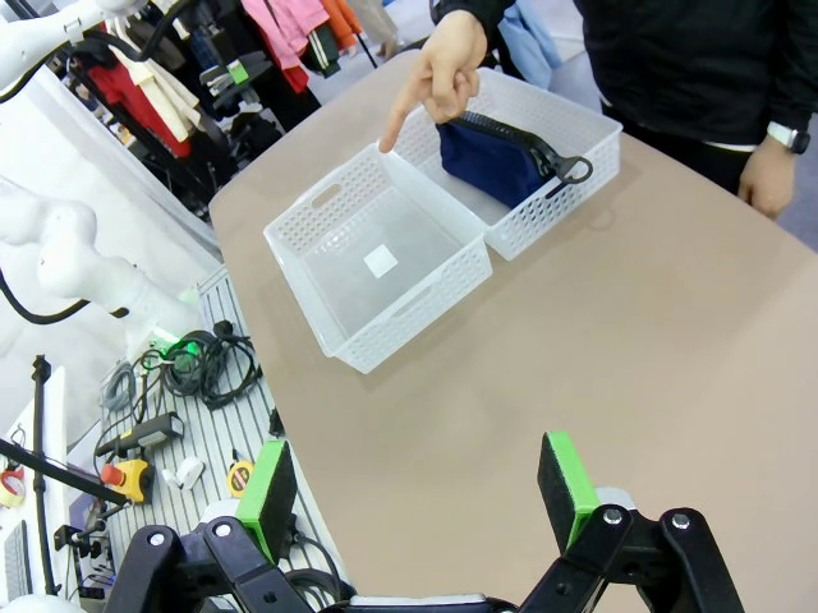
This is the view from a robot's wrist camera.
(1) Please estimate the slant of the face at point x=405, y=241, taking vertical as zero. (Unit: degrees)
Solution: 90
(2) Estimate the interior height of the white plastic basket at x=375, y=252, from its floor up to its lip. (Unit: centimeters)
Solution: 7.1
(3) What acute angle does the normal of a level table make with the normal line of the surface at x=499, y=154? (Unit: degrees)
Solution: 76
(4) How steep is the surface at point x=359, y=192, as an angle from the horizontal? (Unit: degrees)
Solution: 79
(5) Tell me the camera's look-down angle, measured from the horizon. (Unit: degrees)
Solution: 48
